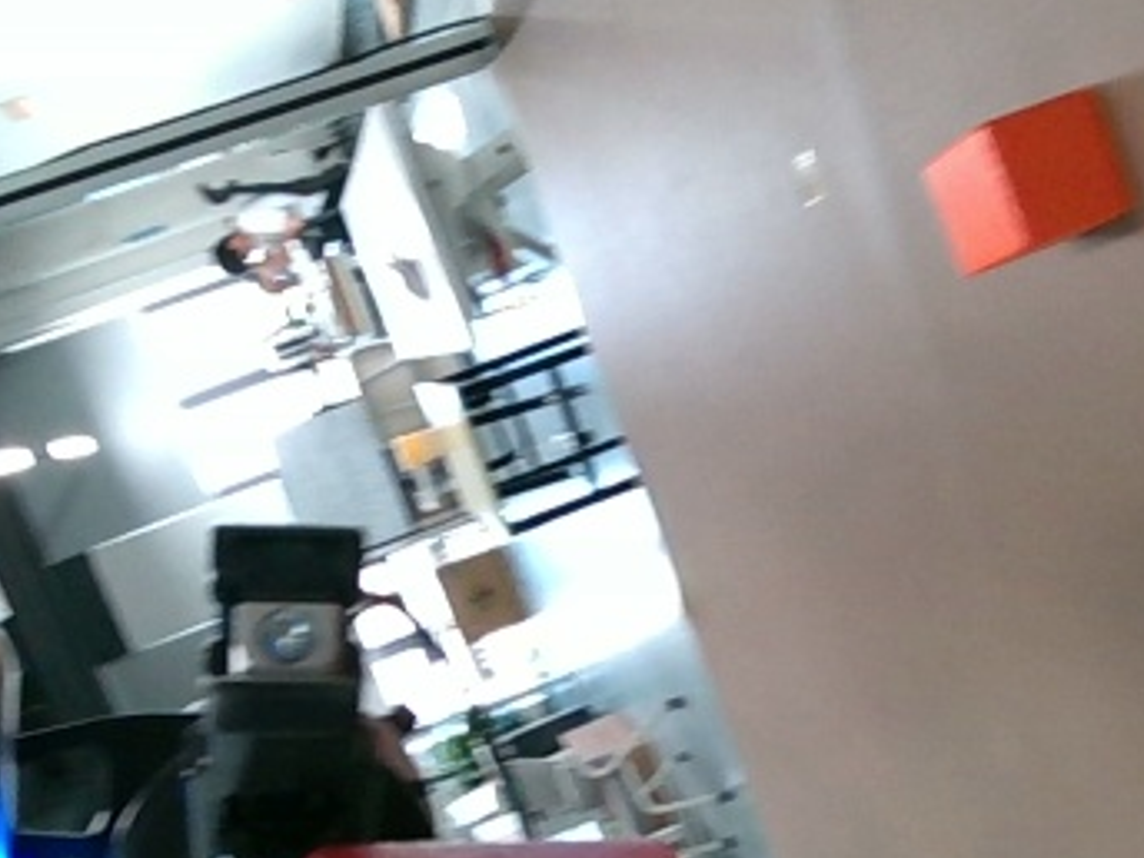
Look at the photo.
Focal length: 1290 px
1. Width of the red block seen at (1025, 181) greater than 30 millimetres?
yes
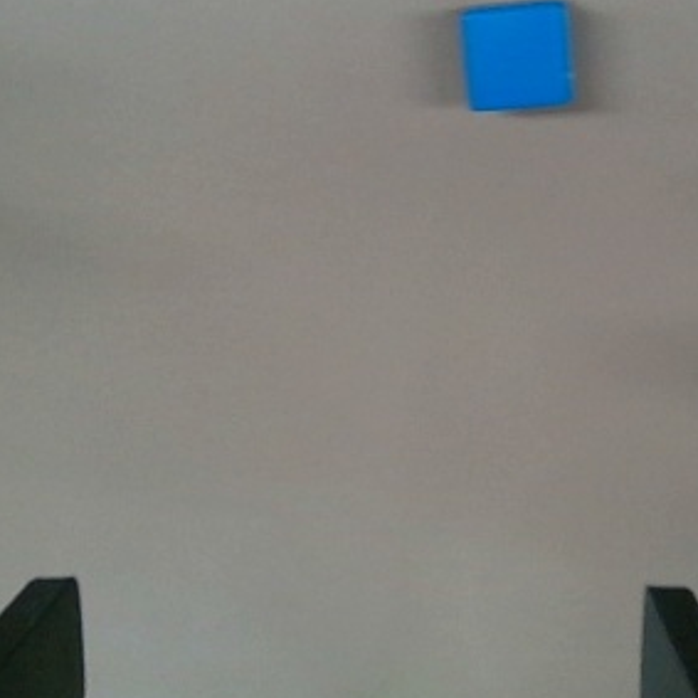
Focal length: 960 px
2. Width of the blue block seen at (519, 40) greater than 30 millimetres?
yes
